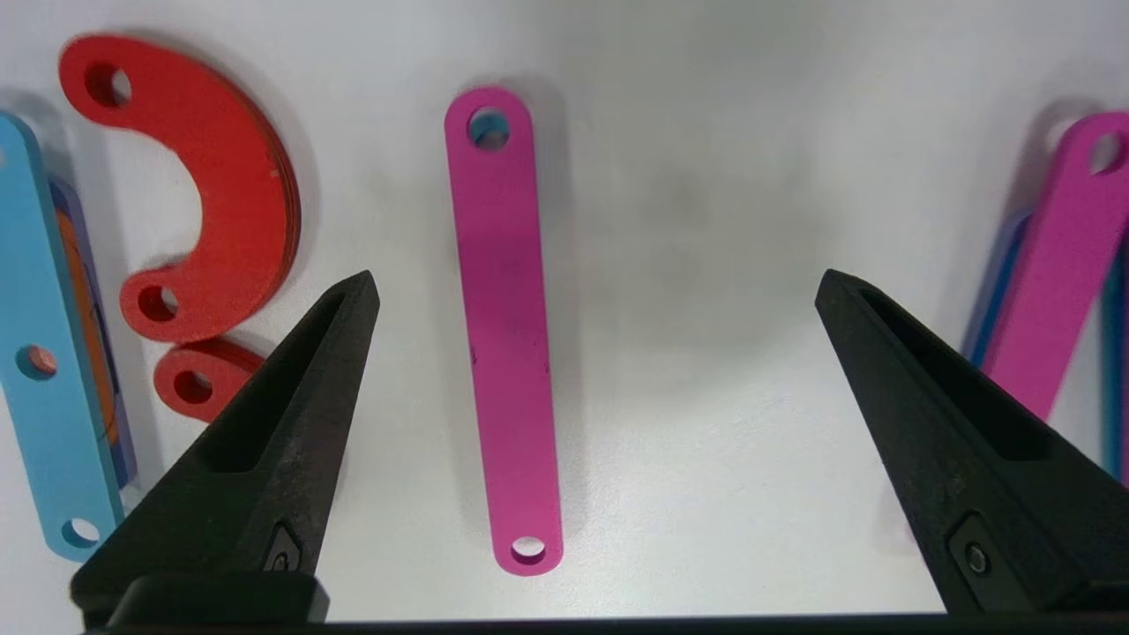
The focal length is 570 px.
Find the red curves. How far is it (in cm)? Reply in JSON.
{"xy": [225, 203], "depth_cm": 13.3}
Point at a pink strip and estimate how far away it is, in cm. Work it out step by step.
Pixel: (507, 327)
Endpoints: (467, 334), (548, 327)
Apparent span = sqrt((548 - 467)^2 + (334 - 327)^2) = 81 px
True span ≈ 2.0 cm
Depth = focal length * true span / apparent span = 570 * 2.0 / 81 = 14.1 cm
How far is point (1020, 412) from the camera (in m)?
0.080
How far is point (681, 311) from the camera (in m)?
0.151
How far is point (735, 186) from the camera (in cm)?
14.2
